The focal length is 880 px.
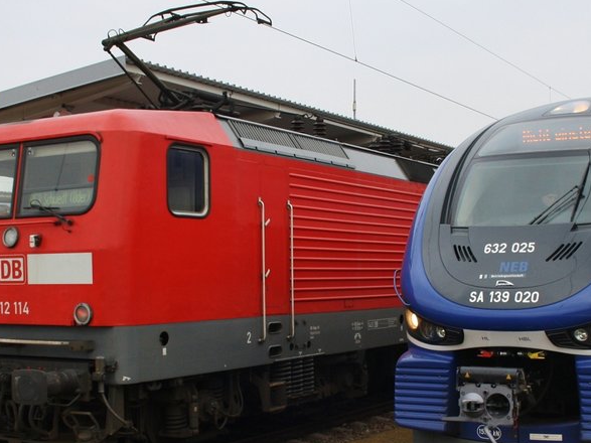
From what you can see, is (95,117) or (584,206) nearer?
(584,206)

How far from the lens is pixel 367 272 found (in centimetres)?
1072

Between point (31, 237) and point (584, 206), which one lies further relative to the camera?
point (31, 237)

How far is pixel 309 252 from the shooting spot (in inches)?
374

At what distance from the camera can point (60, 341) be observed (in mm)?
7247

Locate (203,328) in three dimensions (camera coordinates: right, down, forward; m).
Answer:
(-0.83, 0.97, 7.88)

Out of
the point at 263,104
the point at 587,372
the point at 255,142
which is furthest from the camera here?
the point at 263,104

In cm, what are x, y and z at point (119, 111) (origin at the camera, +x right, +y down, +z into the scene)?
(-148, -92, 746)

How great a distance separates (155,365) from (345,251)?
354 cm

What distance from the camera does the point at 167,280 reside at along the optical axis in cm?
750

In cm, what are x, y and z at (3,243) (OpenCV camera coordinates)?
(-258, 20, 778)

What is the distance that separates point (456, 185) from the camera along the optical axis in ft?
22.8

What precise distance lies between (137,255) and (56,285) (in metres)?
0.77

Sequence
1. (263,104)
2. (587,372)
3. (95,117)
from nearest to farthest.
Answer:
(587,372) → (95,117) → (263,104)

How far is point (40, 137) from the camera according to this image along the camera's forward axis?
7.78m

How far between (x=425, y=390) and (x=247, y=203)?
306 cm

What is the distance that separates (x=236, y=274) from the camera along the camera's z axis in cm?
832

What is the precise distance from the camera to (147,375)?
23.7ft

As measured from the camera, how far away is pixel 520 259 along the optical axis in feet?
20.1

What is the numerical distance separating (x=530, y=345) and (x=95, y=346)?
11.4 ft

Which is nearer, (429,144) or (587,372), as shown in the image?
(587,372)

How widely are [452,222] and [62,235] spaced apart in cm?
324

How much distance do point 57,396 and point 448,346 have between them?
333 cm
